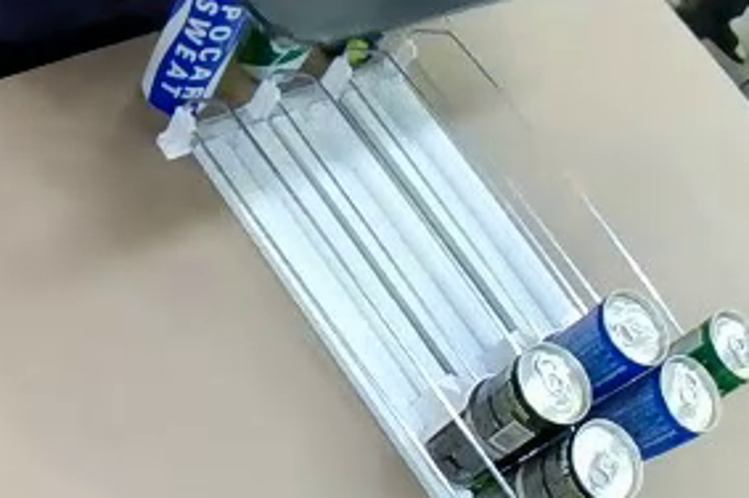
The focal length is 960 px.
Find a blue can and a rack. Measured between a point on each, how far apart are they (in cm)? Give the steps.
Blue can: at (205, 30), depth ≈ 60.4 cm
Rack: at (416, 255), depth ≈ 70.5 cm
Difference in the image plane ≈ 20.2 cm
Depth difference = 70.5 − 60.4 = 10.1 cm
Total distance = √(difference in the image plane² + depth difference²) = √(20.2² + 10.1²) = 22.6 cm
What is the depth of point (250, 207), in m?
0.659
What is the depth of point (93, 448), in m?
0.550
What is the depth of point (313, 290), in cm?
65.0
